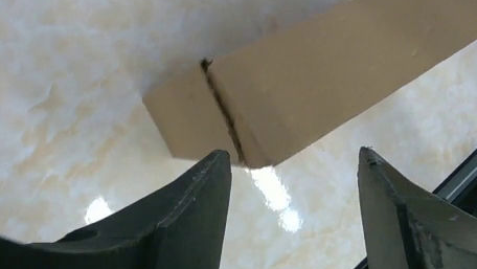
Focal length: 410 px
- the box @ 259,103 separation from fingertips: 2.1in
